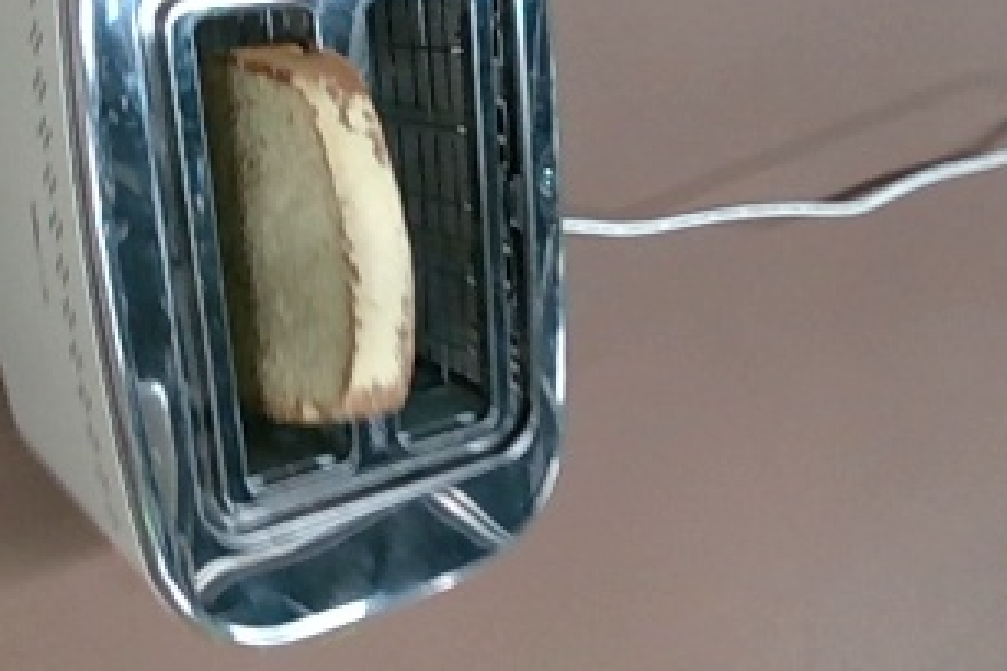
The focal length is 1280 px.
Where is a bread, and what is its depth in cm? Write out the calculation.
Position in the image: (307, 195)
Edges: (289, 45), (336, 421)
Span in the image = sqrt((336 - 289)^2 + (421 - 45)^2) = 379 px
Actual span: about 10.3 cm
Distance = focal length * actual span / span in the image = 1280 * 10.3 / 379 = 34.8 cm
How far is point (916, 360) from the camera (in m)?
0.81
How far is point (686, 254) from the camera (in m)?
0.69
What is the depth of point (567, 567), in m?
0.69
